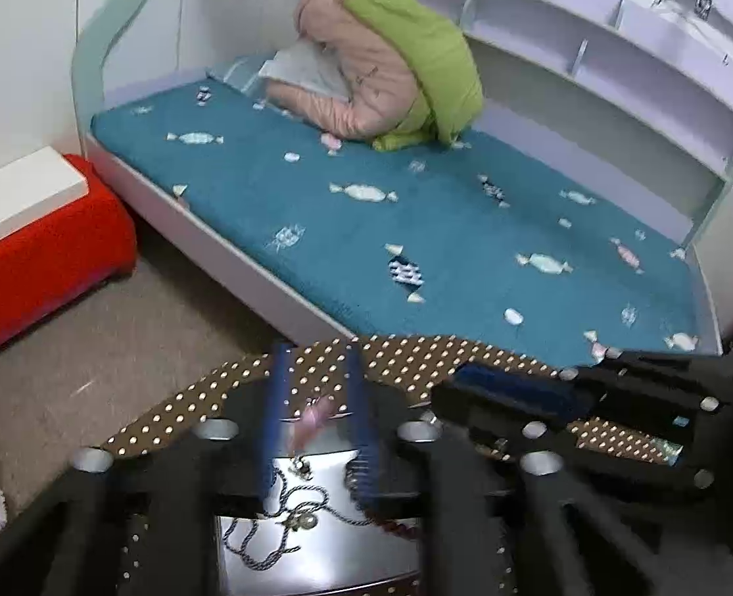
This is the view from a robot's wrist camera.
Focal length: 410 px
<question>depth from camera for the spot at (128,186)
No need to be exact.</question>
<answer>37 in.</answer>
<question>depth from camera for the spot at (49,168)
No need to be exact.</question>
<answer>33 in.</answer>
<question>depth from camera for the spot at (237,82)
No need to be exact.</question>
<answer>50 in.</answer>
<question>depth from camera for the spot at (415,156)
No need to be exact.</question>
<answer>48 in.</answer>
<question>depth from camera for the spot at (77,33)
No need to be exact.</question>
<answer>30 in.</answer>
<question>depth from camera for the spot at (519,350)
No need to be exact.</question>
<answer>30 in.</answer>
